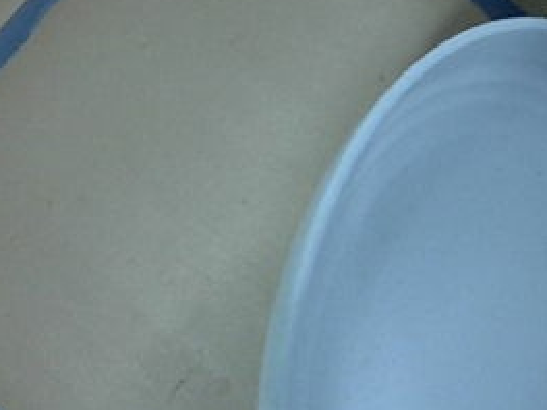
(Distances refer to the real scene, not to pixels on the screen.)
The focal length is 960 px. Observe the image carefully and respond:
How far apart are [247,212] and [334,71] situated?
60 millimetres

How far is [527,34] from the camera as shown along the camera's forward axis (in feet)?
0.77

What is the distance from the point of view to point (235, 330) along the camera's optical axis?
359 mm

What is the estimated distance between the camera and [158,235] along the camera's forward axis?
0.36m

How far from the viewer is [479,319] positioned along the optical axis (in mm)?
253

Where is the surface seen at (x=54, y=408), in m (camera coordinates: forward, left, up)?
(0.375, 0.079, -0.074)

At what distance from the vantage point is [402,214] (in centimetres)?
23.3

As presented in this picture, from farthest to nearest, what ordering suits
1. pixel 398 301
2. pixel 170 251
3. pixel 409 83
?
pixel 170 251, pixel 398 301, pixel 409 83

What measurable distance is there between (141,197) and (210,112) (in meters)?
0.04

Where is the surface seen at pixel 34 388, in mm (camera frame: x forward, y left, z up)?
(375, 86, -66)

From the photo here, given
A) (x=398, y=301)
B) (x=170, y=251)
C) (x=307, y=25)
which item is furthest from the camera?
(x=170, y=251)

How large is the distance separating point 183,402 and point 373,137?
191mm

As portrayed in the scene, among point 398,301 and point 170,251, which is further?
point 170,251

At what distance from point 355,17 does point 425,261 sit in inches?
4.79

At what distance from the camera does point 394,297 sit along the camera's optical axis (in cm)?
23.7

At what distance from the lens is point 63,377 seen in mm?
372

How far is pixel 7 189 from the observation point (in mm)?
364

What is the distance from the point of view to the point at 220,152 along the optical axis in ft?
1.14

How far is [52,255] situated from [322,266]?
0.18m

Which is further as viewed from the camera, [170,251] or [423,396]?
[170,251]

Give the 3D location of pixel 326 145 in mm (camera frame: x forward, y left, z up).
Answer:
(342, -19, 21)

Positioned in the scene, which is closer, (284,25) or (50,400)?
(284,25)

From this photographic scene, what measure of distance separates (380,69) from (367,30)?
0.01 metres
